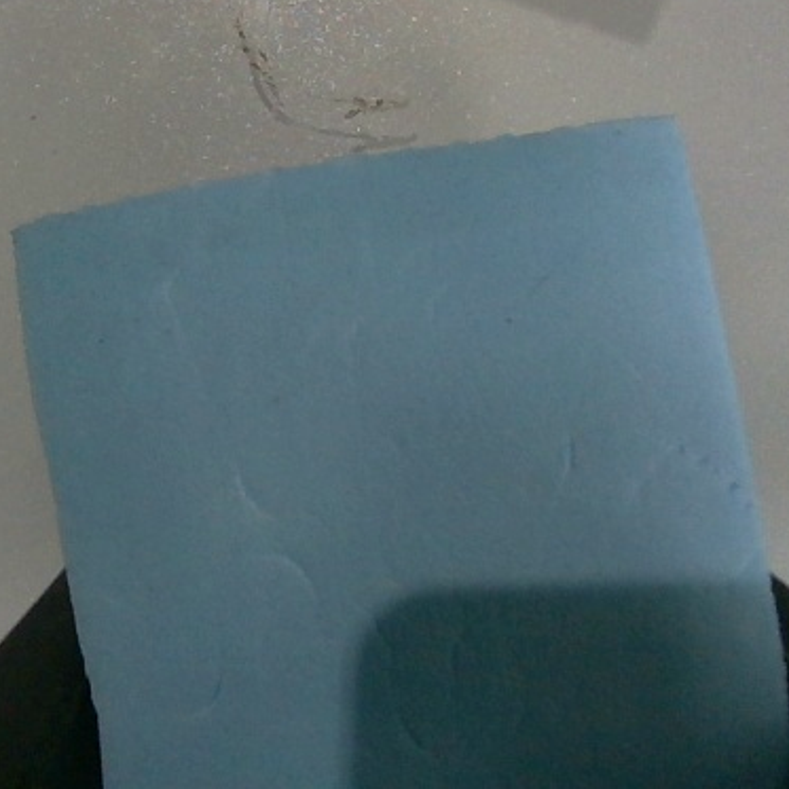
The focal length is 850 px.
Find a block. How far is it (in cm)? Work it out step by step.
Position in the image: (390, 417)
Endpoints: (67, 552), (744, 445)
Apparent size = √((744 − 67)² + (552 − 445)²) = 685 px
Physical size ≈ 5.4 cm
Depth = focal length × physical size / apparent size = 850 × 5.4 / 685 = 6.7 cm
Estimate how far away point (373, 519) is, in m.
0.07
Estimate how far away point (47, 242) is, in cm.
7.0
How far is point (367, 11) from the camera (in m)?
0.15
